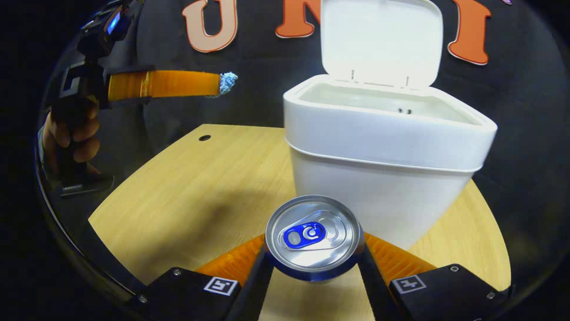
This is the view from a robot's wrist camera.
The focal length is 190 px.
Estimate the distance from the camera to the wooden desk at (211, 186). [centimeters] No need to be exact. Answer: 50
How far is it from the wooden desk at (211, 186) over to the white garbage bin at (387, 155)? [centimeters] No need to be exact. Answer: 48
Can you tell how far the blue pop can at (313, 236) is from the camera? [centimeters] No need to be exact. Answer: 11
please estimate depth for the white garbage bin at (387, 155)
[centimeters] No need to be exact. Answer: 13
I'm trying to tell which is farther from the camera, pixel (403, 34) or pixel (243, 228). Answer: pixel (243, 228)
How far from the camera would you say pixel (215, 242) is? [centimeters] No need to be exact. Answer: 34
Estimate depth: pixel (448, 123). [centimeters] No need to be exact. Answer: 10
